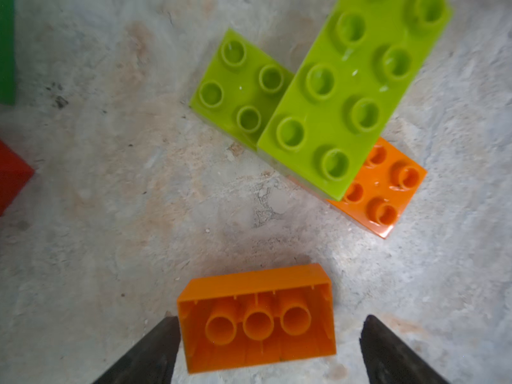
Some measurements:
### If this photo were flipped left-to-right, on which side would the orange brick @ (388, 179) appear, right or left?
Left

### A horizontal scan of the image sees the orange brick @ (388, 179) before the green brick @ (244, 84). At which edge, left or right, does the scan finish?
Left

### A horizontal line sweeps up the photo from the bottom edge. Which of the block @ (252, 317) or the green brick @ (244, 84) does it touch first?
The block

